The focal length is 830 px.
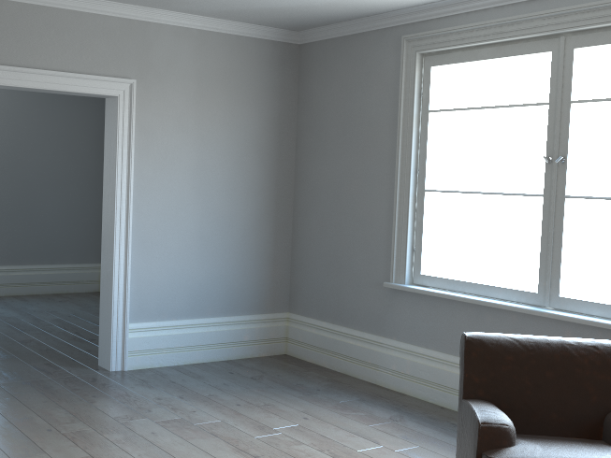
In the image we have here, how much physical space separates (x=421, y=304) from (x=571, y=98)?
176 centimetres

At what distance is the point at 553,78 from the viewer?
5.09 meters

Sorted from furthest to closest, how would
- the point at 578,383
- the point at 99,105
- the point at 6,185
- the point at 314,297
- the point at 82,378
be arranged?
the point at 99,105, the point at 6,185, the point at 314,297, the point at 82,378, the point at 578,383

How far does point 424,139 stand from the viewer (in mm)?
5943

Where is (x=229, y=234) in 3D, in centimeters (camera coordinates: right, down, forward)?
(-62, 4, 676)

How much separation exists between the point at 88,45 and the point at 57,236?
4561 millimetres

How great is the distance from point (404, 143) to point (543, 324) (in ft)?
5.46

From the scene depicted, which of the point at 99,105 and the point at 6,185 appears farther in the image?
the point at 99,105

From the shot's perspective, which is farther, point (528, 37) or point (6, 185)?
point (6, 185)

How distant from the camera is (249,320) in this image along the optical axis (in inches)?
272

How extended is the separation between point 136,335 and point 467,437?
330 centimetres

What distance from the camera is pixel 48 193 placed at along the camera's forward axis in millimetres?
9893

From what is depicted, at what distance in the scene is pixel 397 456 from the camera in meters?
4.60

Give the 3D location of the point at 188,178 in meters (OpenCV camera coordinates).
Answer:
(-0.92, -0.39, 6.49)

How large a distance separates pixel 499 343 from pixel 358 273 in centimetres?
255

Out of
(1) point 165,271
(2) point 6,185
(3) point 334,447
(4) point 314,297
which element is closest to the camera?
(3) point 334,447

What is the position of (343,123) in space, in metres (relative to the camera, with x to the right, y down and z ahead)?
(0.30, -0.83, 6.59)

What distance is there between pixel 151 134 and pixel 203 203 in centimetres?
71

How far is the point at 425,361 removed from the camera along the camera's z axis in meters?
5.85

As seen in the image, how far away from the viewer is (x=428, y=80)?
19.4ft

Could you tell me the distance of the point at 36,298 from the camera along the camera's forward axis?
376 inches

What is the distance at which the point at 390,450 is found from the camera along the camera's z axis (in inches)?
185

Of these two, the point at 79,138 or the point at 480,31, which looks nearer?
the point at 480,31
